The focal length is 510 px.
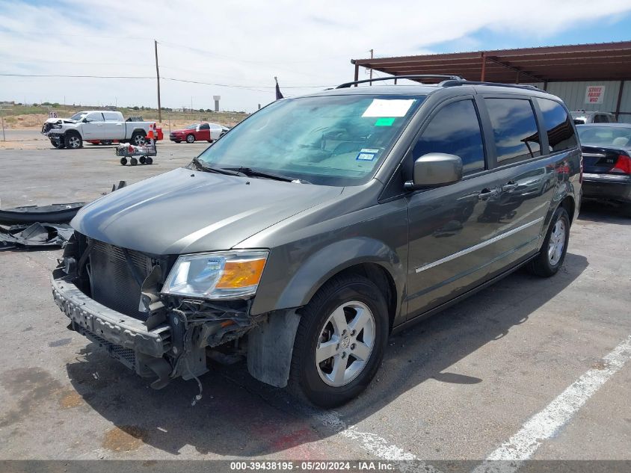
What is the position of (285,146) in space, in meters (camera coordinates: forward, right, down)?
(3.63, -0.21, -0.63)

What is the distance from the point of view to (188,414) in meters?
2.94

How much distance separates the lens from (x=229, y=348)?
276 centimetres

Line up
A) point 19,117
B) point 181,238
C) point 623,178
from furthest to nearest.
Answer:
point 19,117, point 623,178, point 181,238

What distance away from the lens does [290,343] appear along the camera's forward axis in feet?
8.58

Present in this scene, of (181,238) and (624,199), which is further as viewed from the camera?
(624,199)

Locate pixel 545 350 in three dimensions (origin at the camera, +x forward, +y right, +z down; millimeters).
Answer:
(3823, 1713, 846)

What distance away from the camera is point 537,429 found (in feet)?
9.28

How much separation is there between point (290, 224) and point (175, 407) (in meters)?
1.33

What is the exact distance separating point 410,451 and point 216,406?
1142mm

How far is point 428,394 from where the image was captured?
10.4 feet

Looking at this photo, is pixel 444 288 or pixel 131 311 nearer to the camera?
pixel 131 311

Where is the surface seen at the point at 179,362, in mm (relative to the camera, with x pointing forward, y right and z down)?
(2483, -660, 607)

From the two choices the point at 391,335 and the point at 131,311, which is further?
the point at 391,335

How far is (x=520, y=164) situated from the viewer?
4358 millimetres

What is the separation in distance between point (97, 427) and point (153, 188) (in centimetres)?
149

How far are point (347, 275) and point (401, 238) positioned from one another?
471 millimetres

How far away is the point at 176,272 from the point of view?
2493 mm

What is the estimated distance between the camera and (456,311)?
4534 mm

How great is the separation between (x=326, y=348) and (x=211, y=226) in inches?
36.2

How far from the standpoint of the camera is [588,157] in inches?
339

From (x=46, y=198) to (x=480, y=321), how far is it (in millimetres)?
8717

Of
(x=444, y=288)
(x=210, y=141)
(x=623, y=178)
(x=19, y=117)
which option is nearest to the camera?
(x=444, y=288)
